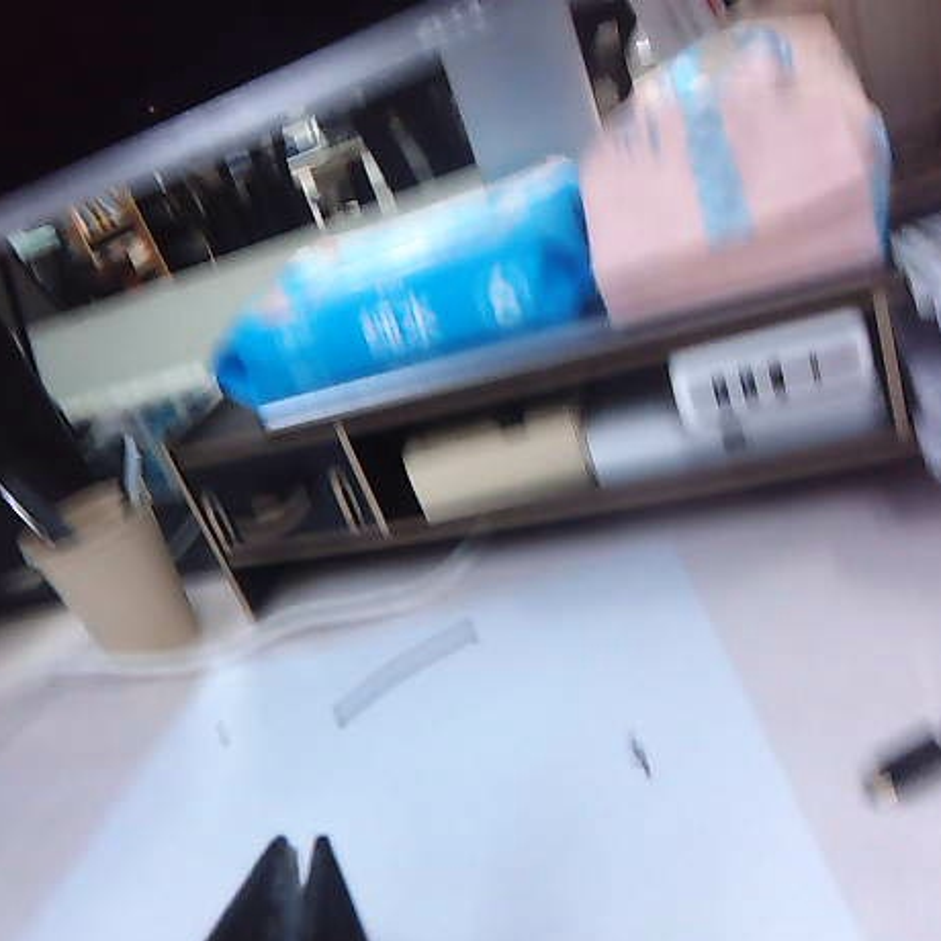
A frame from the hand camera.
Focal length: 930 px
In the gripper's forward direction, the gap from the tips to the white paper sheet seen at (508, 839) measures 16 cm.
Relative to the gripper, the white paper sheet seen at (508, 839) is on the right.
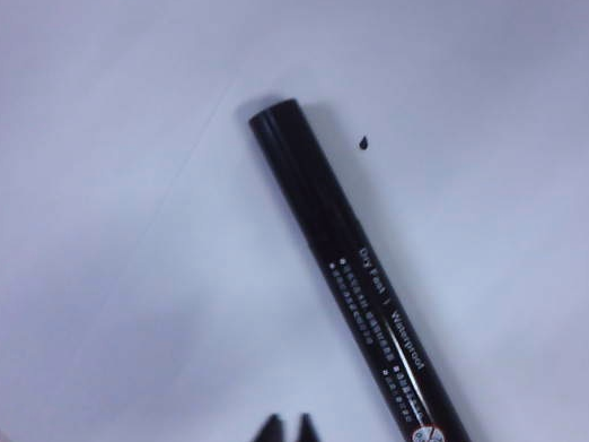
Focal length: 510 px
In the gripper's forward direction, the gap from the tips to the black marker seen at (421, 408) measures 3 cm.
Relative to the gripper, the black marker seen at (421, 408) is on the right.
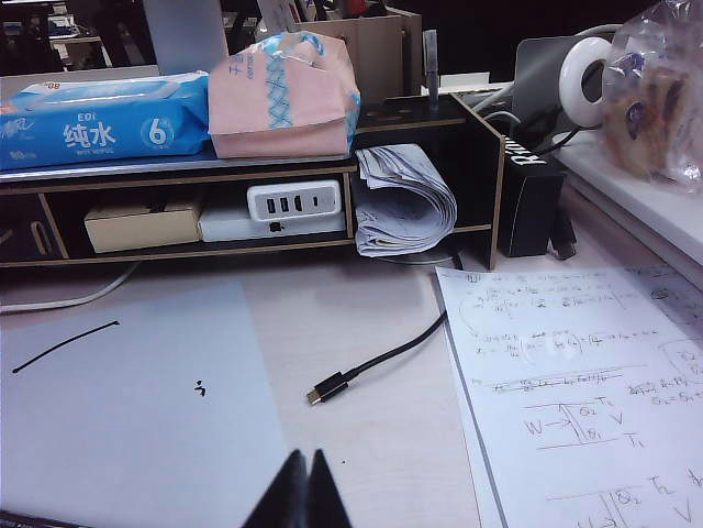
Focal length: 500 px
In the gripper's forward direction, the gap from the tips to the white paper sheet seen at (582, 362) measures 20 cm.
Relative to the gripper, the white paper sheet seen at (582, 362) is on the right.
